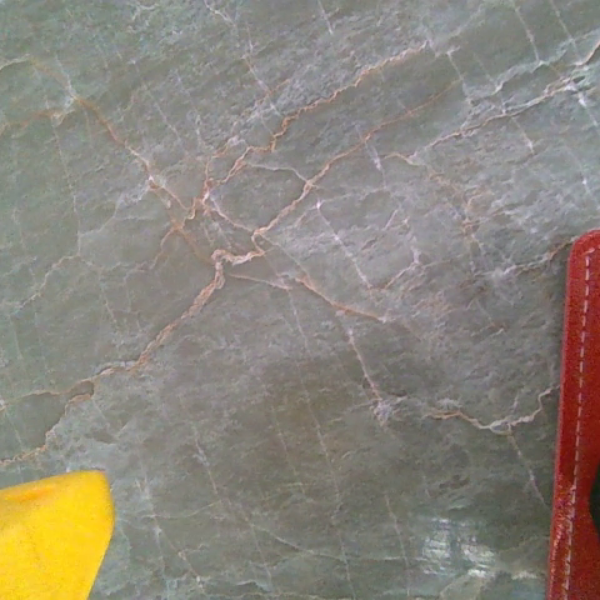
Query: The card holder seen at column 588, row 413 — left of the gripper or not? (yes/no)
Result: no
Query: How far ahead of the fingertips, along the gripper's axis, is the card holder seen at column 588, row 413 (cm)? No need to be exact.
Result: 1
